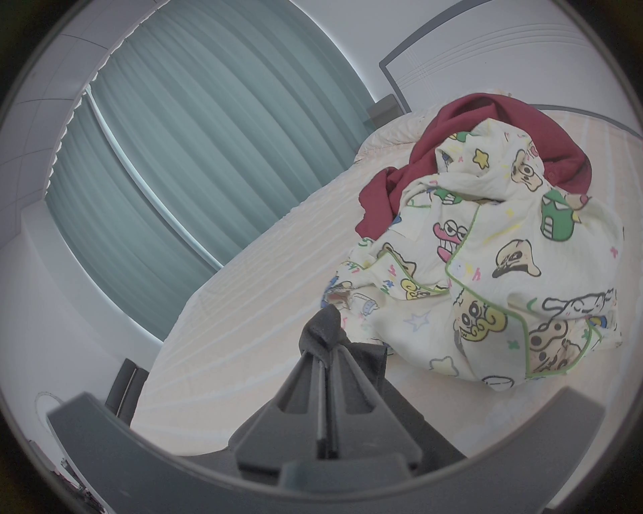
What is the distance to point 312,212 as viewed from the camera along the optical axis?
66.6 centimetres

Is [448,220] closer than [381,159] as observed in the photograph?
Yes

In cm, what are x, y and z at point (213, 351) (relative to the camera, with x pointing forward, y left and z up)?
(34.8, 26.1, -23.0)

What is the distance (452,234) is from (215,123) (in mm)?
1457

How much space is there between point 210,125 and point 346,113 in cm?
99.0

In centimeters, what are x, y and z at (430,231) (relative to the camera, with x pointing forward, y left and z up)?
(13.8, -9.8, 2.3)

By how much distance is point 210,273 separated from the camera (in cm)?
138.6

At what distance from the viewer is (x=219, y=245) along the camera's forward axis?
1298mm

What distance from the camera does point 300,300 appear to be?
0.301 m

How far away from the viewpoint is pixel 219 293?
67.2 cm

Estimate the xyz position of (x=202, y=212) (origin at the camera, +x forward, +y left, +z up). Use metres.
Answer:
(1.156, 0.917, 0.343)

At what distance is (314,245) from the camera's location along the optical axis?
43.5 cm

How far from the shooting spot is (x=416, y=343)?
11.4 cm

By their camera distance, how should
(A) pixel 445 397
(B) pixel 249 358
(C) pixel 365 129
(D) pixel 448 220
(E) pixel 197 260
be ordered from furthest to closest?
(E) pixel 197 260, (C) pixel 365 129, (B) pixel 249 358, (D) pixel 448 220, (A) pixel 445 397

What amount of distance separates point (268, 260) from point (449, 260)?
52.7cm

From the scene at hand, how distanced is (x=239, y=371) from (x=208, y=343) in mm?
229

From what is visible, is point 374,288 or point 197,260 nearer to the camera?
point 374,288

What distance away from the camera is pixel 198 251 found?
1265 millimetres

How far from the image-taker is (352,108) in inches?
41.90

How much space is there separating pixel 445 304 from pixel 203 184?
4.831ft

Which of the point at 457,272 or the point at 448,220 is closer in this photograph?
the point at 457,272

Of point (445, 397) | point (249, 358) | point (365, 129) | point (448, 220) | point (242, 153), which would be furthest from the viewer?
point (365, 129)

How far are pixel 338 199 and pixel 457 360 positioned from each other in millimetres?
564
